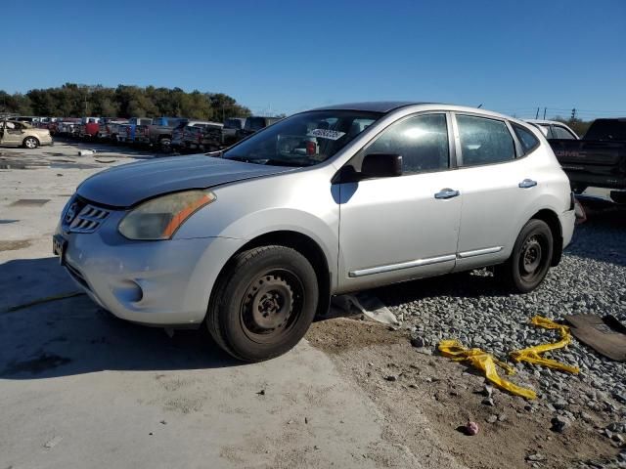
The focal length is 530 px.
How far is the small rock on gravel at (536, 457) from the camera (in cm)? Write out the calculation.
Edges: (526, 457), (545, 457)
Real size ≈ 9.4 cm
Size in pixels = 545 - 526 = 19 px
Distance = focal length · real size / size in pixels = 530 · 9.4 / 19 = 262.2 cm
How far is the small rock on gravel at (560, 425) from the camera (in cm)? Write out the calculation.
Edges: (551, 423), (570, 423)
Real size ≈ 10.9 cm
Size in pixels = 570 - 551 = 19 px
Distance = focal length · real size / size in pixels = 530 · 10.9 / 19 = 304.1 cm
